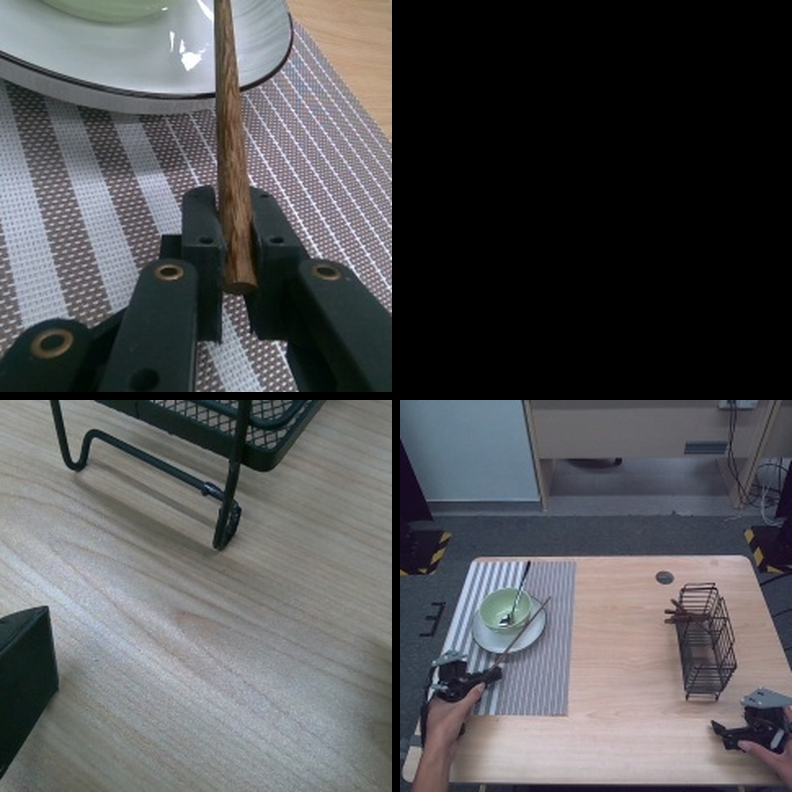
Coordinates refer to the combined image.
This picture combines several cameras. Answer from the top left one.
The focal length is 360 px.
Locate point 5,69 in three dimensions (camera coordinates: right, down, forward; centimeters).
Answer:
(-5.3, -3.5, 9.7)

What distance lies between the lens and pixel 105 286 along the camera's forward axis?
102 mm

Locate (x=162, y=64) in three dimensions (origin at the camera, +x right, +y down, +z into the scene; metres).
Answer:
(-0.015, -0.058, 0.157)

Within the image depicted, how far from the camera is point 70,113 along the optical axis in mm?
131

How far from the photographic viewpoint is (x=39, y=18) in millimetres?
139

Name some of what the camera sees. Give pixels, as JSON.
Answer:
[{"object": "brown wooden chopstick", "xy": [231, 139]}]

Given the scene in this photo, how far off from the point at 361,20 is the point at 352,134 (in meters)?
0.168

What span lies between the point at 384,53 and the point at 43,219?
29.5cm

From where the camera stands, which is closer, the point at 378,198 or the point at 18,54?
the point at 18,54

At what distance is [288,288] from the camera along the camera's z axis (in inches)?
3.03

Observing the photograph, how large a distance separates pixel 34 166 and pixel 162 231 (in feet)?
0.153

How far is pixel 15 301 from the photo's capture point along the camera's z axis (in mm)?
91

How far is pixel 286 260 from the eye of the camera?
76 mm

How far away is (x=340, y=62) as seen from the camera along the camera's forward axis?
24.4 cm

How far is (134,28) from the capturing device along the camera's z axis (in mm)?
160

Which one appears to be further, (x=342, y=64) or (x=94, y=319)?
(x=342, y=64)

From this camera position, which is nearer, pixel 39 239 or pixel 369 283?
pixel 39 239
